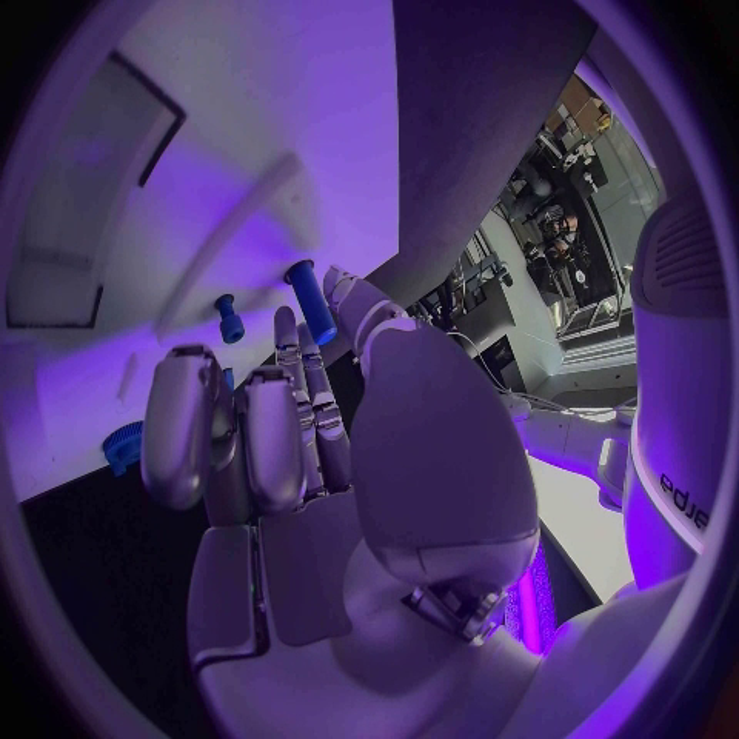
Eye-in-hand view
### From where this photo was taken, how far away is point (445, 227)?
24.2 centimeters from the camera.

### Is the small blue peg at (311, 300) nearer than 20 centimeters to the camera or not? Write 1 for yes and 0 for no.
1

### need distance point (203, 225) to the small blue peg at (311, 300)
Looks like 6.9 centimeters.

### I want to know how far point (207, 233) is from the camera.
Estimated at 6.6 centimeters.

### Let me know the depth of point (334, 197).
It's roughly 10.0 centimeters from the lens.

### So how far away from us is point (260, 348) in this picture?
Depth: 20.1 centimeters.

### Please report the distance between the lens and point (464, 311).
143.1 centimeters.

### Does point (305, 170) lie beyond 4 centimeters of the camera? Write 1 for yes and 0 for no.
1

